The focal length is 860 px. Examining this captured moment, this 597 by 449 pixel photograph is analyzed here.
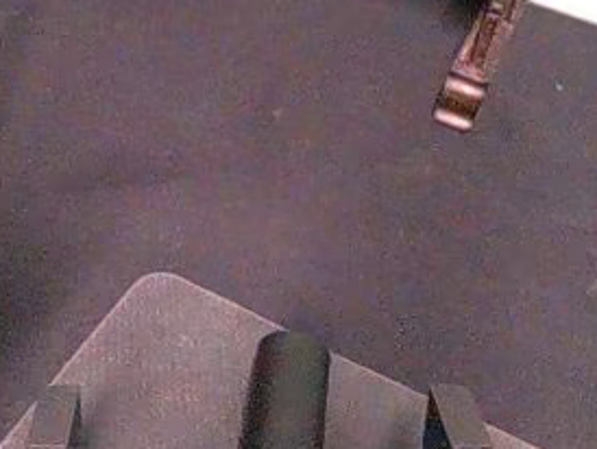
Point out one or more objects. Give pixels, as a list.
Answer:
- water-based marker (275, 445)

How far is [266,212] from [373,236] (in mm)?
33

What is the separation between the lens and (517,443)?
8.93 inches

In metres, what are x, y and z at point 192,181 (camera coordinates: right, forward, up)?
(-0.034, 0.272, 0.014)

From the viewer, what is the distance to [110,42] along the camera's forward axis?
0.314 m

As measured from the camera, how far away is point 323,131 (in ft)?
0.973

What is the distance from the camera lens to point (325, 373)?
215mm

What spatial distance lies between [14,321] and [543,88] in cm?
21.2

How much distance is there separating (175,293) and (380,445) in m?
0.068

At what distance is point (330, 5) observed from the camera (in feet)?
1.150

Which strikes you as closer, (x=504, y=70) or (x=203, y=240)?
(x=203, y=240)

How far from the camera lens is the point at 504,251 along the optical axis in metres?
0.270

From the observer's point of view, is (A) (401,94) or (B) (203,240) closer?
(B) (203,240)

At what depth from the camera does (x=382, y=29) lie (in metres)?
0.343

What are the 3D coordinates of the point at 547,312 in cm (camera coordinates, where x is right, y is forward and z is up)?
(7.1, 25.7, -2.5)

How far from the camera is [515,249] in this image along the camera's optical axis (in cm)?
27.2

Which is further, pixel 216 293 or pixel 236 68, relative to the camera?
pixel 236 68

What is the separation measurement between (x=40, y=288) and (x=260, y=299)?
0.062 meters
